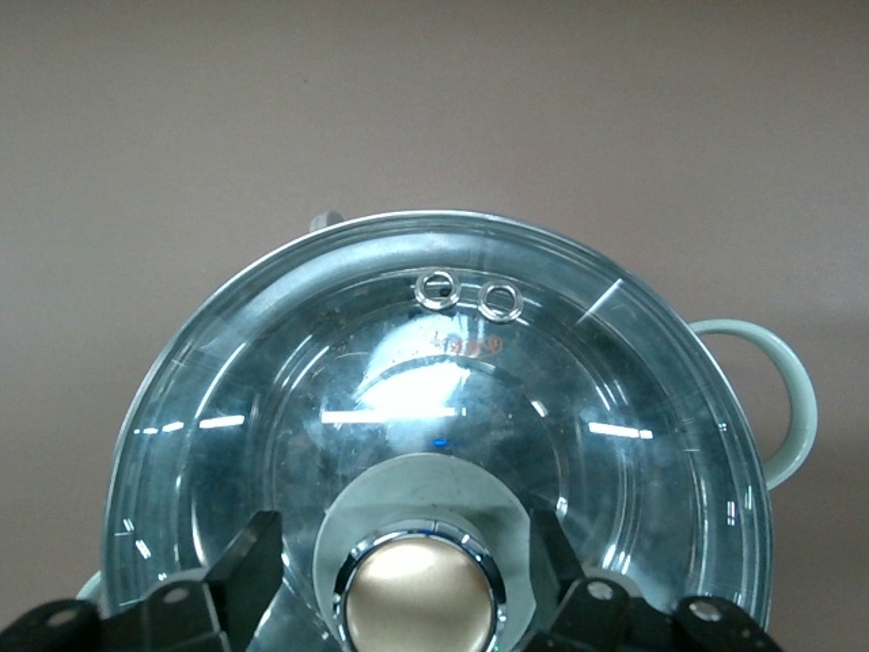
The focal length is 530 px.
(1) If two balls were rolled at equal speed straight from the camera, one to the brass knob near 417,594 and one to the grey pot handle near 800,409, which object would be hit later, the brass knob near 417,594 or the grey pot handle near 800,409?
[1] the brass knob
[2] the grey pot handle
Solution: 2
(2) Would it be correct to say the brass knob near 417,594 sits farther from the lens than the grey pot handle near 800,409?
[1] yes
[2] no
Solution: 2
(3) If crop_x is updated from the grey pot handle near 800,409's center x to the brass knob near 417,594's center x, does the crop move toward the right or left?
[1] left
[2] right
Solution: 1
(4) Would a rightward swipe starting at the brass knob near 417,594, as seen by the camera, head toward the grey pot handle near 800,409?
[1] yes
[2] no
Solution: 1
